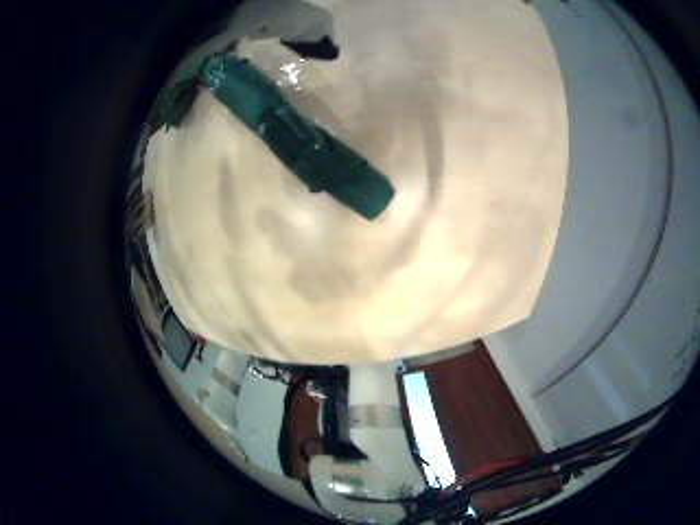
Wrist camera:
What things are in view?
A green object, a pale tabletop, dark cables, brown furniture
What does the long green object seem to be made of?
It looks like plastic.
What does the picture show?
A fisheye view of a long dark green object over a pale, smooth surface, with furniture and cables beyond its edge.
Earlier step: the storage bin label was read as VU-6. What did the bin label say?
VU-6
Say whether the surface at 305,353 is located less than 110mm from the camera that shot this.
No.
